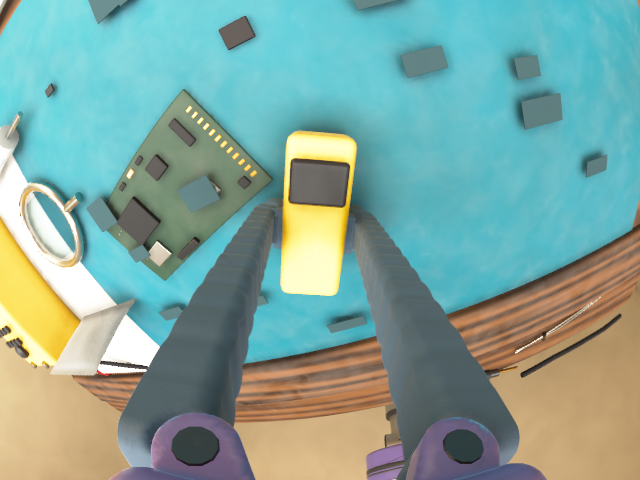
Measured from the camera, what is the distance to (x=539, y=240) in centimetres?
34.2

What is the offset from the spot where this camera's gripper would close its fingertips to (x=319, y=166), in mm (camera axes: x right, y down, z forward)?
(6, -43, -76)

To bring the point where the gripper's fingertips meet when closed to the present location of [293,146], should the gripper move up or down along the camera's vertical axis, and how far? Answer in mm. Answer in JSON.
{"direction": "up", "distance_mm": 61}

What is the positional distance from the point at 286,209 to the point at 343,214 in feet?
0.167

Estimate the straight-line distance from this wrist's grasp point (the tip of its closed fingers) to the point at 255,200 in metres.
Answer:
0.073

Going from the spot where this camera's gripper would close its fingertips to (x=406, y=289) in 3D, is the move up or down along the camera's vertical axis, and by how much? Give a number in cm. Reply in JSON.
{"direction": "down", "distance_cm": 3.9}

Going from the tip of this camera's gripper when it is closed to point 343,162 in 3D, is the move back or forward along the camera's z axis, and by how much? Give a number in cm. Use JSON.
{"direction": "back", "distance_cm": 7.5}

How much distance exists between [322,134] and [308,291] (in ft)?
0.503

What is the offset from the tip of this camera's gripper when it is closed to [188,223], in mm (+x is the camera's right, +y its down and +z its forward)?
(-156, -4, 24)

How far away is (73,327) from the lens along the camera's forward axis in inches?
17.09

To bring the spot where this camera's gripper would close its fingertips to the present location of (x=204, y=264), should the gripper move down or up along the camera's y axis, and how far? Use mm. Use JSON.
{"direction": "down", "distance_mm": 50}

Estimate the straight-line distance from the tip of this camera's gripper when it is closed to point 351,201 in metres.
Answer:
0.051

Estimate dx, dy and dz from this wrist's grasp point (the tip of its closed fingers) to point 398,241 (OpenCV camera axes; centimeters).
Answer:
(10.4, 1.8, 4.2)

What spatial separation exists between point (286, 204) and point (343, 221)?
5.3 cm

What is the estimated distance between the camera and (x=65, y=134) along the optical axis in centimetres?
25.3

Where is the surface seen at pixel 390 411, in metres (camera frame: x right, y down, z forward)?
(0.248, 0.603, 0.857)

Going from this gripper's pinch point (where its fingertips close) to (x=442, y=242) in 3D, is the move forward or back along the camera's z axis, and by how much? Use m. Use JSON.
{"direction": "forward", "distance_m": 0.043}

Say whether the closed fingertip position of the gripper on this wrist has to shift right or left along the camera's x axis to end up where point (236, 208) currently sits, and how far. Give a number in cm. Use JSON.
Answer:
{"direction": "left", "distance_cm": 8.9}

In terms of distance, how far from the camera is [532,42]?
0.647 ft

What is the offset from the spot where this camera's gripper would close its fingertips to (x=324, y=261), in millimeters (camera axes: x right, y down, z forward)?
(11, 37, -30)
